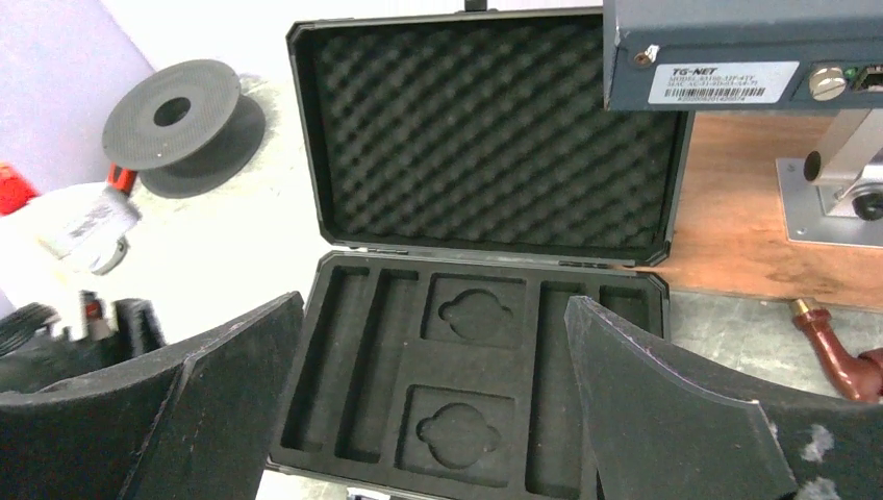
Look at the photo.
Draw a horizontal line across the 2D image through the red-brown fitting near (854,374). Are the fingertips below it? No.
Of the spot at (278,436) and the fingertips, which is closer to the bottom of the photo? The spot at (278,436) is closer to the bottom edge than the fingertips.
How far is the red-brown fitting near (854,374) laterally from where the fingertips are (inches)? Approximately 13.0 in to the right.
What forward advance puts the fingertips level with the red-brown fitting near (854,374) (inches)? That'd be 2.9 in.
